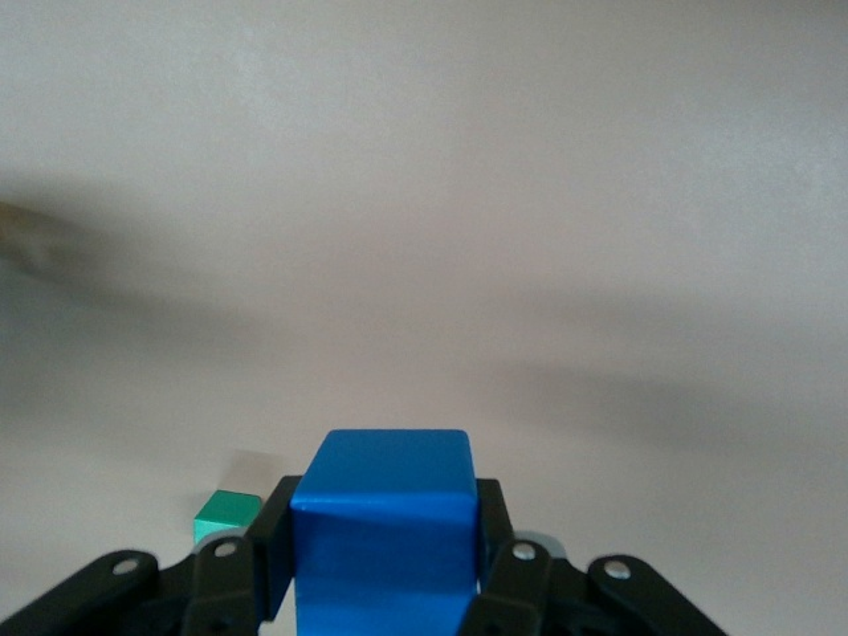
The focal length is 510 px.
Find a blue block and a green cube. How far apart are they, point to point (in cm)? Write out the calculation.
Blue block: pixel (384, 502), depth: about 12.9 cm
Green cube: pixel (228, 510), depth: about 51.9 cm
Difference in the image plane: about 24.2 cm
Depth difference = 51.9 - 12.9 = 39.0 cm
Straight-line distance = sqrt(difference in the image plane^2 + depth difference^2) = sqrt(24.2^2 + 39.0^2) = 45.9 cm
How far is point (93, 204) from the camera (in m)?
0.469
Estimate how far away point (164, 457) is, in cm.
53.8
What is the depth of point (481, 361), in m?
0.484
